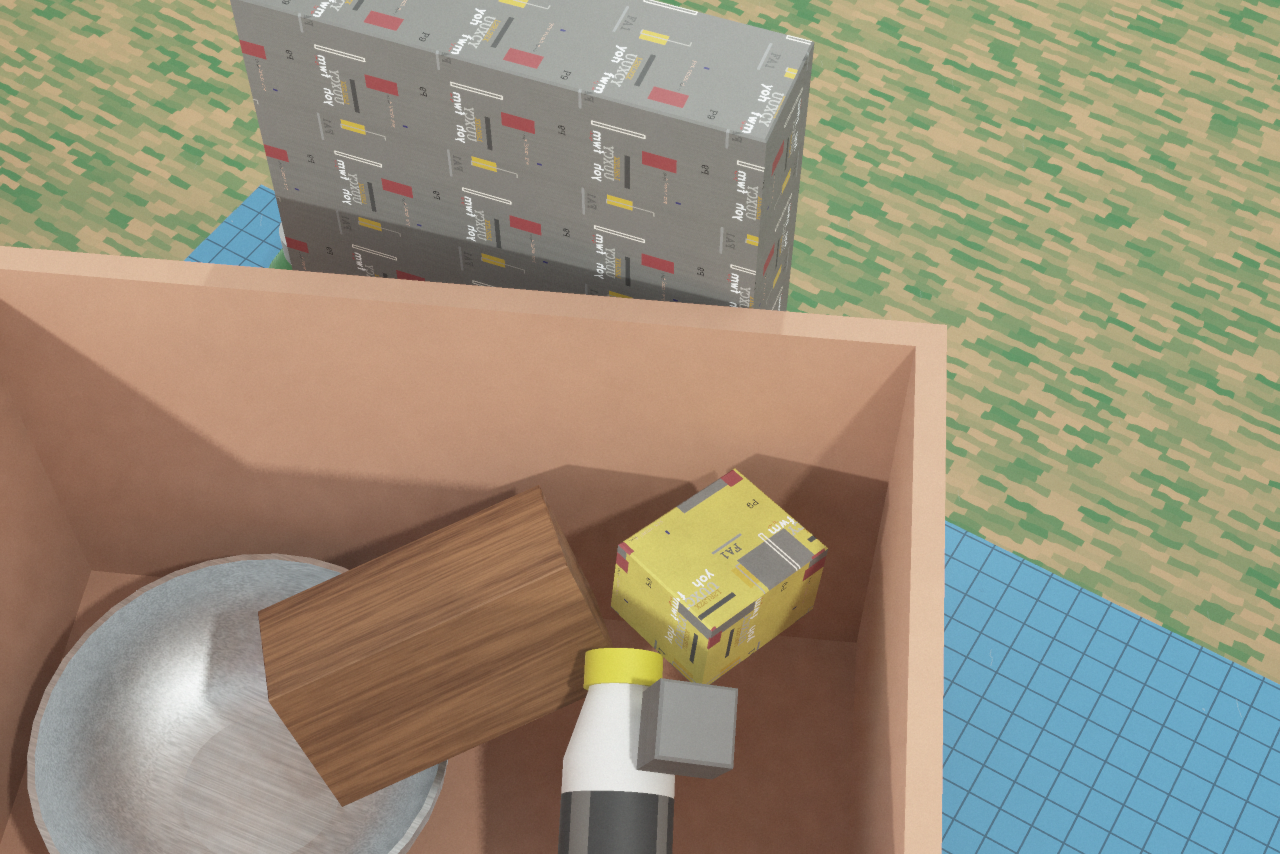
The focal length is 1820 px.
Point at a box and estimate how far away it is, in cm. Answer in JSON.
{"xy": [717, 577], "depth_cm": 67.1}
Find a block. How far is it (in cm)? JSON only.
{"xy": [687, 729], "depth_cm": 64.4}
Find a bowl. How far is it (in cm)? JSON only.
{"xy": [196, 732], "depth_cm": 79.7}
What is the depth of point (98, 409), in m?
0.74
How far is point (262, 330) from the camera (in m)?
0.69
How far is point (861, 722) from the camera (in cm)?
75.7
